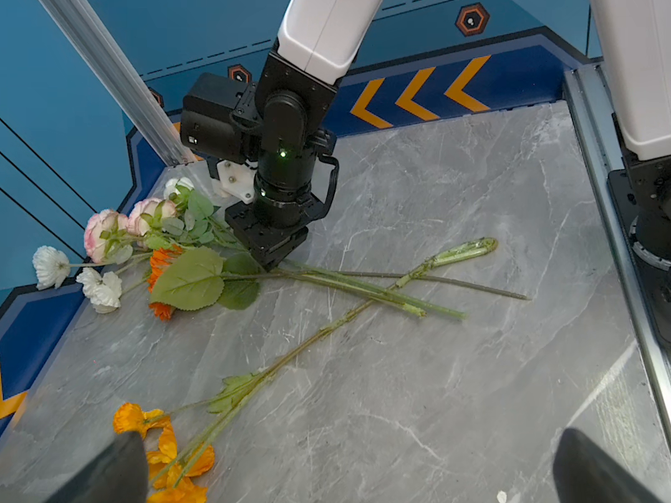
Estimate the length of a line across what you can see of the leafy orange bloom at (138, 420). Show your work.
Physical size ≈ 5.1 cm
Edges: (114, 415), (162, 426)
Apparent size = sqrt((162 - 114)^2 + (426 - 415)^2) = 49 px
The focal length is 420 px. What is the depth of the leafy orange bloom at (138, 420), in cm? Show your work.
Depth = focal length * physical size / apparent size = 420 * 5.1 / 49 = 43.7 cm
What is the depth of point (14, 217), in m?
0.59
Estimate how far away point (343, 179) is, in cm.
63.3
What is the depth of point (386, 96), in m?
0.71
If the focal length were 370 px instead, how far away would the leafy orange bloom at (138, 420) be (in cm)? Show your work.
Depth = focal length * physical size / apparent size = 370 * 5.1 / 49 = 38.5 cm
